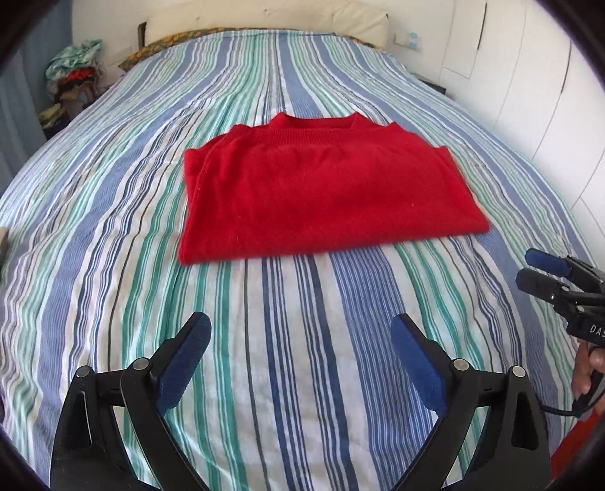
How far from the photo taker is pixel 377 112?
0.407m

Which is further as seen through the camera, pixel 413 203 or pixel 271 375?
pixel 413 203

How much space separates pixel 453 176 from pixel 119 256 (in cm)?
43.0

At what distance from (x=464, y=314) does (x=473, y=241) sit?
108 millimetres

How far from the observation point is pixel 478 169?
338mm

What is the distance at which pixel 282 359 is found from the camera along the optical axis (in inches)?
5.75

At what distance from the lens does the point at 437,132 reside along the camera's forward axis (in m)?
0.404

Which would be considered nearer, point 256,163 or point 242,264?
point 242,264

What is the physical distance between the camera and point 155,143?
313 mm

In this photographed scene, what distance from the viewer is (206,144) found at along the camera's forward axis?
0.283 metres

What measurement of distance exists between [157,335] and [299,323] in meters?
0.109

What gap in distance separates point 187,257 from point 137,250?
0.064 metres

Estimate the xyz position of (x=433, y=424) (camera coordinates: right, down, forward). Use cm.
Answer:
(9.8, 12.8, 11.5)

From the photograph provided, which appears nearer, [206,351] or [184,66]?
[206,351]

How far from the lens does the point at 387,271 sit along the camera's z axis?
194 mm

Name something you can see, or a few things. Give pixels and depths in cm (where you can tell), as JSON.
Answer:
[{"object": "striped bedspread", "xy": [113, 226], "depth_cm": 20.5}, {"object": "red sweater", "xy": [321, 192], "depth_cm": 22.6}, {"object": "pillow", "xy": [264, 22]}]

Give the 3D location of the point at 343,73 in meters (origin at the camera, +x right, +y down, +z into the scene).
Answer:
(0.176, -0.725, 0.742)

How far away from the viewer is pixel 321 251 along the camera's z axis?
20.1 centimetres
